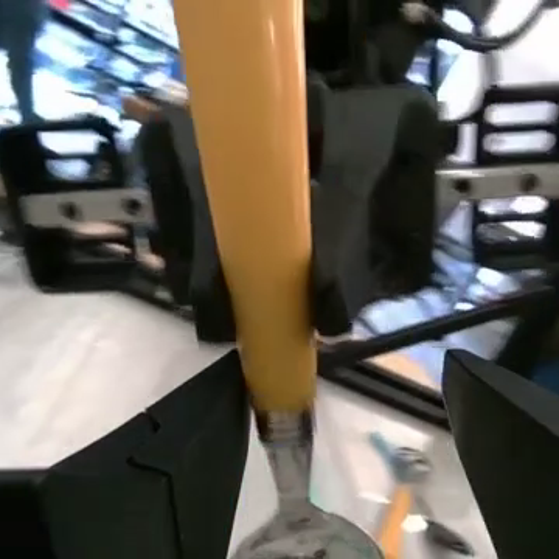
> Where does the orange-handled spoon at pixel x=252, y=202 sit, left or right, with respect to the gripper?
left
